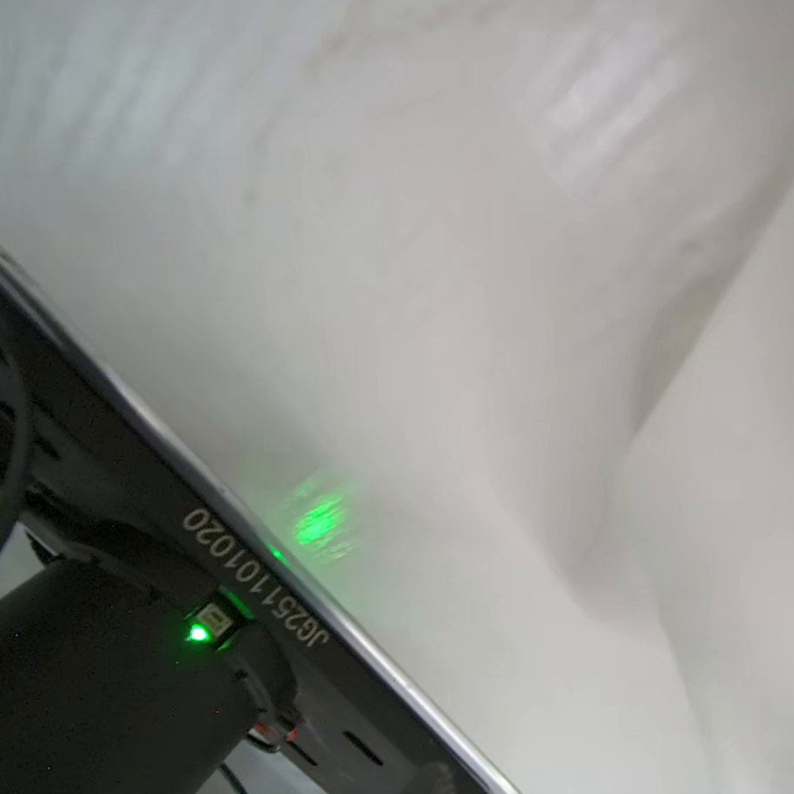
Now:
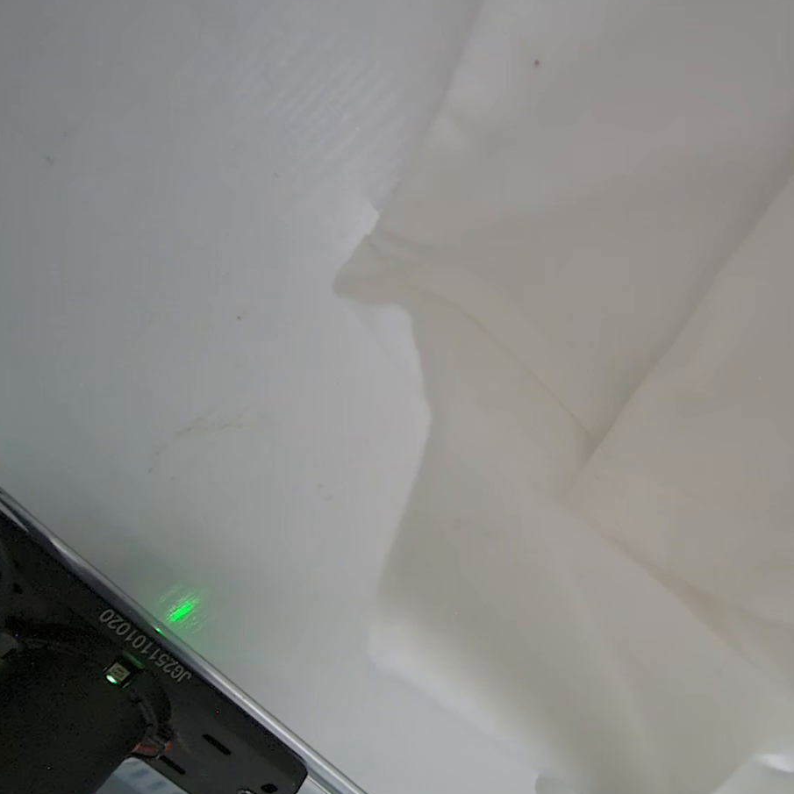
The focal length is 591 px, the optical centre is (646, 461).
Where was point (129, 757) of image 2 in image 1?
[241, 743]
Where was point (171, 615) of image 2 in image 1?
[300, 534]
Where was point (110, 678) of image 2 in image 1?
[199, 632]
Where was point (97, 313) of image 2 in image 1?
out of view
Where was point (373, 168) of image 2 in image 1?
out of view
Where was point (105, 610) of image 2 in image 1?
[195, 509]
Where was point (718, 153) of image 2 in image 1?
out of view
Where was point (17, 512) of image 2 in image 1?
[38, 304]
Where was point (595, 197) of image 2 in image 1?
out of view
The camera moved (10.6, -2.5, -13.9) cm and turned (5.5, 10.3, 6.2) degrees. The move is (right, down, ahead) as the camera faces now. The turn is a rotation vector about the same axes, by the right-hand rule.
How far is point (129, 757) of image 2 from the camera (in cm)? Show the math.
Same point in image 1: (241, 743)
Lens distortion: small, but non-square pixels can throw off triangulation
Depth by eye: about 28.4 cm
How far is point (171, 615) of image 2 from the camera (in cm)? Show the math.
Same point in image 1: (300, 534)
Lens distortion: small, but non-square pixels can throw off triangulation
Depth by eye: about 25.8 cm
